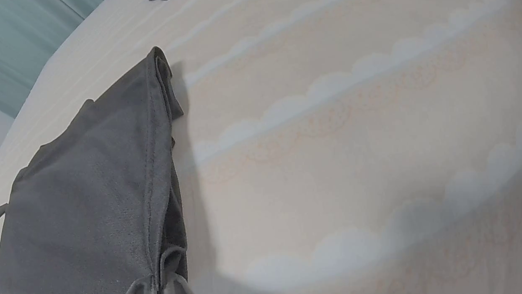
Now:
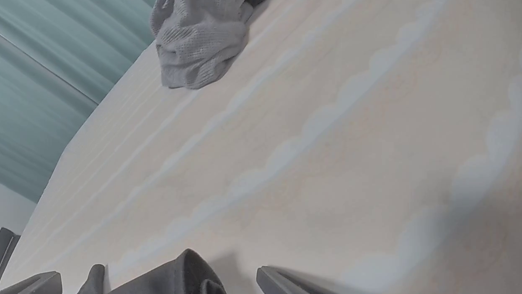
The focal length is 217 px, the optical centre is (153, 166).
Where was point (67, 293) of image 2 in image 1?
[56, 134]
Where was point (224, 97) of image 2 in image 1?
[180, 4]
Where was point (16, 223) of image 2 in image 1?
out of view
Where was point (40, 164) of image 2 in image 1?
[20, 78]
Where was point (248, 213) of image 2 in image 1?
[172, 53]
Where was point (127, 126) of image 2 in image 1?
[111, 29]
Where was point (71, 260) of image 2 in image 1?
[60, 119]
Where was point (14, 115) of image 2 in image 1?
out of view
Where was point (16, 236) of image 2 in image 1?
out of view
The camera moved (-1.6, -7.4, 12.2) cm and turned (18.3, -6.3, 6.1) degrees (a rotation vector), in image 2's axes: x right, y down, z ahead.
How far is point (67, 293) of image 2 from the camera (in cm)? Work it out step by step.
Match in image 1: (56, 134)
Lens distortion: too large to triangulate
Depth ~ 22.8 cm
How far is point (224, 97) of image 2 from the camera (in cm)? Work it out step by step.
Match in image 1: (180, 4)
Lens distortion: too large to triangulate
Depth ~ 19.2 cm
